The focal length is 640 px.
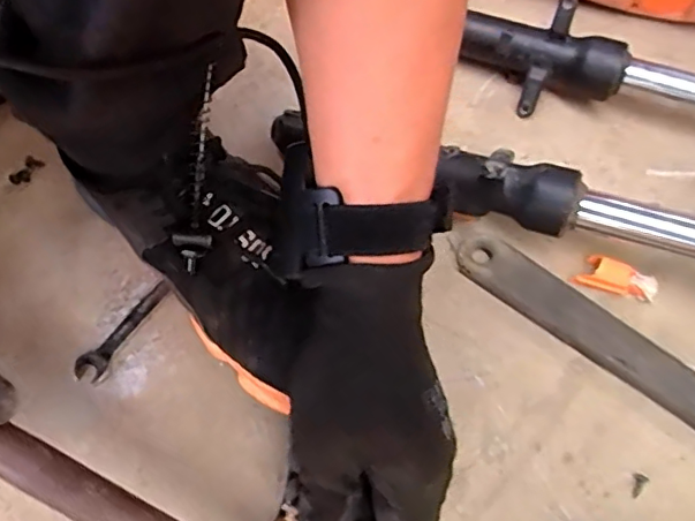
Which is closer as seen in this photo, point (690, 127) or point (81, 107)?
point (81, 107)

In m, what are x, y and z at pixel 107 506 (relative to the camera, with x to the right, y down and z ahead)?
(-0.097, 0.100, 0.259)

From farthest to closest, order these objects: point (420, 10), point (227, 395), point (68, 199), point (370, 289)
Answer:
point (68, 199)
point (227, 395)
point (370, 289)
point (420, 10)

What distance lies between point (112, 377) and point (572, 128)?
0.37m

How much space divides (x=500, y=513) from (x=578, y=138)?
0.910 feet

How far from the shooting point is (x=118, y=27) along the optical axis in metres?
0.20

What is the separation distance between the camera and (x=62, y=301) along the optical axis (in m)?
0.43

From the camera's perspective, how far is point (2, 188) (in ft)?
1.56

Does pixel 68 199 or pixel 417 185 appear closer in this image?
pixel 417 185

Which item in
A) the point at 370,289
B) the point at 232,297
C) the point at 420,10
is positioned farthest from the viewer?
the point at 232,297

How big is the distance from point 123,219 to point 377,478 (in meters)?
0.20

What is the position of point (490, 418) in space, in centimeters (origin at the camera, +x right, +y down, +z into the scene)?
(8.7, 9.7, 39.4)

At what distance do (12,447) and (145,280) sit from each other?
0.614 ft

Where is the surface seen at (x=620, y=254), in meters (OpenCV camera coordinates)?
(0.188, -0.004, 0.444)

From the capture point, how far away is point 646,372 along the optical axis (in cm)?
39.6

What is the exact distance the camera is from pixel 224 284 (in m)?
0.36

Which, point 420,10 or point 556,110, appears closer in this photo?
point 420,10

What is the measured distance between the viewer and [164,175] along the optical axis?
1.077ft

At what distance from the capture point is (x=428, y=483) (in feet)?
0.91

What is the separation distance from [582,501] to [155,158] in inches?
12.01

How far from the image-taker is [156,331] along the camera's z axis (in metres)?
0.42

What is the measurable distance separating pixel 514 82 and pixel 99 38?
1.212 ft

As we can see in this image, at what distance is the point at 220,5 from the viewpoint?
0.23 metres
